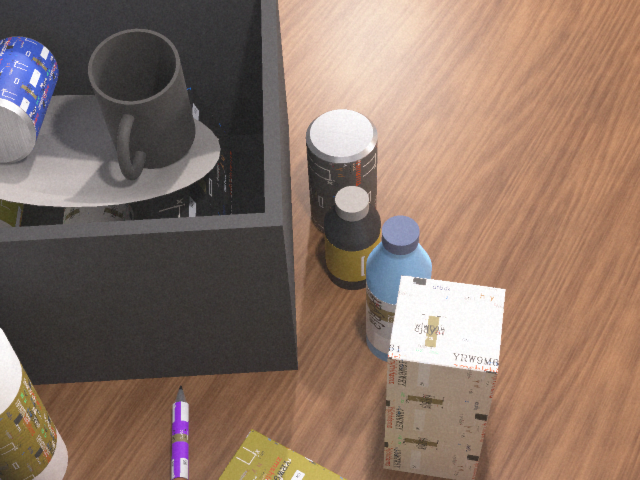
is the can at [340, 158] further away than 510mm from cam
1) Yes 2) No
1
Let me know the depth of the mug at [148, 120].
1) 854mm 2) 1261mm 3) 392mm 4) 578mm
1
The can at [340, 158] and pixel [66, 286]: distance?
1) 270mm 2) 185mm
1
